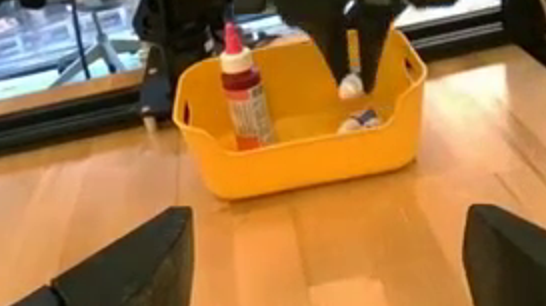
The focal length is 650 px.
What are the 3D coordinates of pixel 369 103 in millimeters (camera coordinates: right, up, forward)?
(90, 48, 616)

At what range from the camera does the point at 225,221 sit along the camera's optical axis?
520mm

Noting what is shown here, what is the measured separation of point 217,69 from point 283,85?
73mm

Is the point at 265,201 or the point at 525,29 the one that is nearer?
the point at 265,201

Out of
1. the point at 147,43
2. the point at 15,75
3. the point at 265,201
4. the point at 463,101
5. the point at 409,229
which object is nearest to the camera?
the point at 409,229

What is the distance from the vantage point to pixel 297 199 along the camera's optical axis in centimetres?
52.7

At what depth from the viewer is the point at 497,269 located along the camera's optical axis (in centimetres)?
9.5

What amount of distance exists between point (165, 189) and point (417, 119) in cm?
22.8

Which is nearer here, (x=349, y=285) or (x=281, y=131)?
(x=349, y=285)

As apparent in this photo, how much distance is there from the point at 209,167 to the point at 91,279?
0.438m

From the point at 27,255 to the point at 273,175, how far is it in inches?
8.32

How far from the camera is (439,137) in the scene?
57.2 centimetres

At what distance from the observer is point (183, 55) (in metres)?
0.680

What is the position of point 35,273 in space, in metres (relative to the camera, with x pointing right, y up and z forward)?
(-0.186, -0.093, 0.503)

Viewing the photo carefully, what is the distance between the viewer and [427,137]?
0.575 meters

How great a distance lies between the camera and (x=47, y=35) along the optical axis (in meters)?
3.178

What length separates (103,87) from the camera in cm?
78.9
